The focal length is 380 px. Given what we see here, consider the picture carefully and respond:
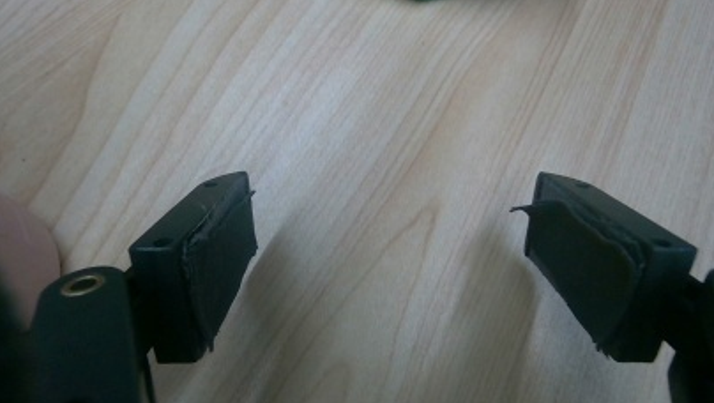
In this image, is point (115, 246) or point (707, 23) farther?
point (707, 23)

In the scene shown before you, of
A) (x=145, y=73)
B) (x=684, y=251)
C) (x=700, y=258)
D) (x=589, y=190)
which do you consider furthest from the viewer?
(x=145, y=73)

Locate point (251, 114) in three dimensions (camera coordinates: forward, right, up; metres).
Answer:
(0.125, -0.034, 0.028)

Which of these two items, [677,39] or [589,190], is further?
[677,39]

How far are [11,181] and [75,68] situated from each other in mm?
44

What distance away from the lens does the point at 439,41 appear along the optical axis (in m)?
0.135

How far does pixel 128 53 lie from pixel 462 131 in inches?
4.70

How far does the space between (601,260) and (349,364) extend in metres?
0.062

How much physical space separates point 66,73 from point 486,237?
0.150 metres

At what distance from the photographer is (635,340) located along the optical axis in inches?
2.62

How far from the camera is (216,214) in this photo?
76 millimetres

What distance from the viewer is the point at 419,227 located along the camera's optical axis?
10.9 centimetres

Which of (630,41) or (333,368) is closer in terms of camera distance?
(333,368)

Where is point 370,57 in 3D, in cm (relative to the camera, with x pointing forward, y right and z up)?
(13.3, 0.5, 5.0)

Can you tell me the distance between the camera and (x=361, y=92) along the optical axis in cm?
12.7

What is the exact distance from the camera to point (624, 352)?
0.068 m

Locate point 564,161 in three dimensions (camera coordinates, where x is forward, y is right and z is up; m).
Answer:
(0.116, 0.064, 0.012)

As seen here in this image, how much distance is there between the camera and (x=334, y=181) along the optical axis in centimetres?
11.5

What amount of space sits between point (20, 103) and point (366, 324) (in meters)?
0.135

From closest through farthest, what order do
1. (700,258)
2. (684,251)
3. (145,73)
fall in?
(684,251) → (700,258) → (145,73)

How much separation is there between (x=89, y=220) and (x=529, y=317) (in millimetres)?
126

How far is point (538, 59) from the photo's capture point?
0.132m

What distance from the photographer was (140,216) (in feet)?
0.368
